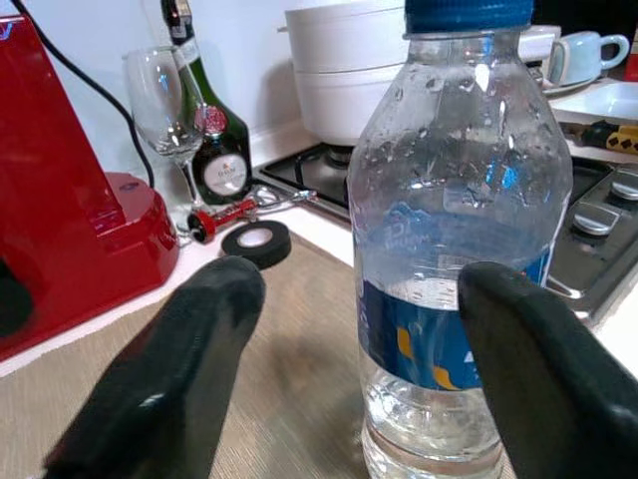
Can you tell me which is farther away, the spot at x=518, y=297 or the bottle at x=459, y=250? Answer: I'd go with the bottle at x=459, y=250.
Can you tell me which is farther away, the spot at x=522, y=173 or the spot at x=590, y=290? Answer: I'd go with the spot at x=590, y=290.
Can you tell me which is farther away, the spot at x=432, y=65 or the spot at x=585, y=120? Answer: I'd go with the spot at x=585, y=120.
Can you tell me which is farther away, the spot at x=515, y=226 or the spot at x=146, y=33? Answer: I'd go with the spot at x=146, y=33.
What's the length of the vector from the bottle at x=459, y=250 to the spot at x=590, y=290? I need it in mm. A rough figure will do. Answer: It comes to 250mm.
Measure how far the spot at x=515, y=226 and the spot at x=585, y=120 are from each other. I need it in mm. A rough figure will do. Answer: I'd say 618mm.
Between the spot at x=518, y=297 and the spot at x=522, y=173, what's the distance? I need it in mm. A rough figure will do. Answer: 42mm or so.
